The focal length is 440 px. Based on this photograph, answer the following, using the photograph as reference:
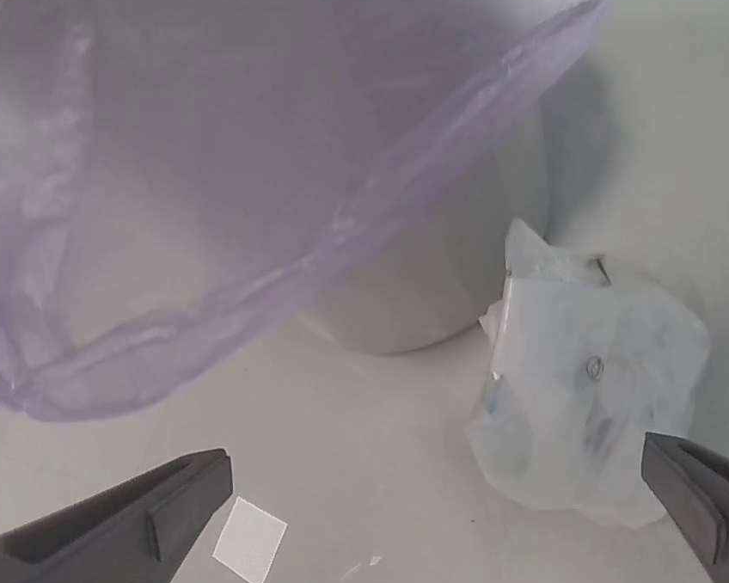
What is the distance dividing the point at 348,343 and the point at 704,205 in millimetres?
224

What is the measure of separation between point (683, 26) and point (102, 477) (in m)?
0.601

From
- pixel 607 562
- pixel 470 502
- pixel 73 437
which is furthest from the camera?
pixel 73 437

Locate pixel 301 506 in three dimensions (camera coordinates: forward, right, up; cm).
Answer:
(23.6, -3.7, -11.7)

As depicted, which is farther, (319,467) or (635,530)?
(319,467)

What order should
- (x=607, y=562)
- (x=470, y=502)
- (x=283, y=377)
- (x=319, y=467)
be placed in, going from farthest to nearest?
(x=283, y=377) > (x=319, y=467) > (x=470, y=502) > (x=607, y=562)

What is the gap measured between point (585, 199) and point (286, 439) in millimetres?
233

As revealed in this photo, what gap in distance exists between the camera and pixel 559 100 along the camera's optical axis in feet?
0.989

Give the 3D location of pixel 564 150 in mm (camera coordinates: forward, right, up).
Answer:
(276, 137, 97)

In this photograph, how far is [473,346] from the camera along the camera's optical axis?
0.241 meters

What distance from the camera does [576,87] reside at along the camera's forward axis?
0.301m

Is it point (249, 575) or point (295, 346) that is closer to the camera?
point (249, 575)

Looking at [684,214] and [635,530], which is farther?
[684,214]

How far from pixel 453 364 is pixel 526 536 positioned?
0.315 feet

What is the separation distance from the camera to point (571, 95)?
29.9 centimetres

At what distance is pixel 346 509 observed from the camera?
0.225 metres

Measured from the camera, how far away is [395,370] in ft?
0.838

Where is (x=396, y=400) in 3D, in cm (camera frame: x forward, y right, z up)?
(24.4, 1.7, -6.0)

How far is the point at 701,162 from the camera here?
0.727 ft

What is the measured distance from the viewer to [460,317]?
0.741ft

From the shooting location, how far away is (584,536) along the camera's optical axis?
0.553 ft

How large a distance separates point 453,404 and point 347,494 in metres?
0.073

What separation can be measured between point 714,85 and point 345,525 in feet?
1.248
